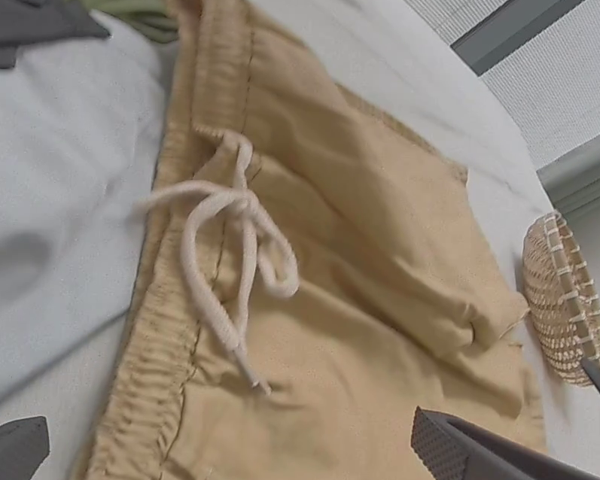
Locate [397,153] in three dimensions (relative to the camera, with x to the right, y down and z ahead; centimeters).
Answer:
(10.8, -9.3, 42.3)

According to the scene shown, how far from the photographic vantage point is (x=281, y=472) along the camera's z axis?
169 mm

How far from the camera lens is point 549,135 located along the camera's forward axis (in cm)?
158.3

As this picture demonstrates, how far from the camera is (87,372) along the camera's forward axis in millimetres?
134

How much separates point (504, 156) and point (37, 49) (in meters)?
1.000

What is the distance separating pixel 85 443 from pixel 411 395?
0.719 ft

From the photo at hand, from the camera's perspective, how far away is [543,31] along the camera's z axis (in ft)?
3.930

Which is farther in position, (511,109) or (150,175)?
(511,109)

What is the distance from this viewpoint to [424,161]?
1.546 ft

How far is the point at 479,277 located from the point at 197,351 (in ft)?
1.232

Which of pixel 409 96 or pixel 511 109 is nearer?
pixel 409 96

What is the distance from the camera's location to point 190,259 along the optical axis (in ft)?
0.542

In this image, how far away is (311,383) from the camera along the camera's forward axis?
0.201 meters

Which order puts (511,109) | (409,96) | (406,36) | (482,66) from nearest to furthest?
(409,96)
(406,36)
(482,66)
(511,109)

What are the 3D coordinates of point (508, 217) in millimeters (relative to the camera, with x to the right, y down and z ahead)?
(370, -37, 666)

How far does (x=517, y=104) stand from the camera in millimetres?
1472

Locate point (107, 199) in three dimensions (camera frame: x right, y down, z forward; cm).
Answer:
(-8.6, -1.8, 16.1)

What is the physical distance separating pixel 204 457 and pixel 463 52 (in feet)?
5.184

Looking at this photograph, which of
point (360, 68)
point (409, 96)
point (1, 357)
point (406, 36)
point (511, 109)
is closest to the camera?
point (1, 357)

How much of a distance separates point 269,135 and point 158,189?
0.065 metres

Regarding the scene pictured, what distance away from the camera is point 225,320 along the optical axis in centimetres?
16.6

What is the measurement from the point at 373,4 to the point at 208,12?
2.117 ft
